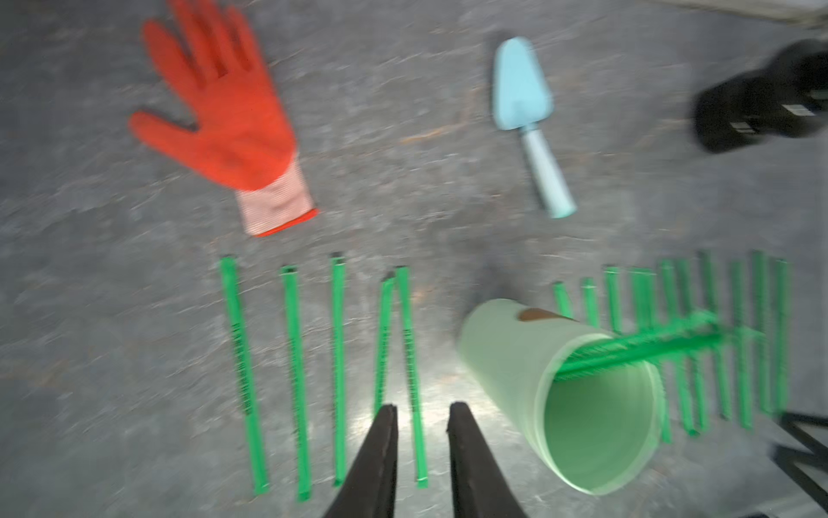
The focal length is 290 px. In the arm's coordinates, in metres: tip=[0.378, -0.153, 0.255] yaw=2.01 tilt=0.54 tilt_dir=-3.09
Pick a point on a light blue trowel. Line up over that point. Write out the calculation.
Light blue trowel: pixel (522, 92)
Where the gripper would land: (370, 309)
Gap right in the image ≈ 0.180 m
Gap up in the image ≈ 0.242 m
Image right, in the arm's axes = (cos(yaw), sin(yaw)) = (cos(2.01), sin(2.01)) = (-0.425, 0.905)
Image up, in the arm's axes = (-sin(yaw), cos(yaw)) = (-0.905, -0.425)
Move = gap right * image right + gap up * image up = 0.180 * (-0.425, 0.905) + 0.242 * (-0.905, -0.425) = (-0.296, 0.060) m
New position = tip + move = (0.378, -0.153) + (-0.296, 0.060) = (0.082, -0.093) m
Length of the move = sqrt((-0.296)^2 + 0.060^2) = 0.302 m
Lined up before the move (within 0.02 m)? 0.302 >= 0.02, so no
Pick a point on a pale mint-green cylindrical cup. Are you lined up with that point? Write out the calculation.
Pale mint-green cylindrical cup: pixel (588, 423)
Where the gripper would land: (370, 309)
Gap right in the image ≈ 0.186 m
Gap up in the image ≈ -0.088 m
Image right, in the arm's axes = (cos(yaw), sin(yaw)) = (cos(2.01), sin(2.01)) = (-0.425, 0.905)
Image up, in the arm's axes = (-sin(yaw), cos(yaw)) = (-0.905, -0.425)
Move = gap right * image right + gap up * image up = 0.186 * (-0.425, 0.905) + (-0.088) * (-0.905, -0.425) = (0.001, 0.206) m
New position = tip + move = (0.378, -0.153) + (0.001, 0.206) = (0.379, 0.053) m
Length of the move = sqrt(0.001^2 + 0.206^2) = 0.206 m
Lined up (within 0.02 m)? 0.206 >= 0.02, so no
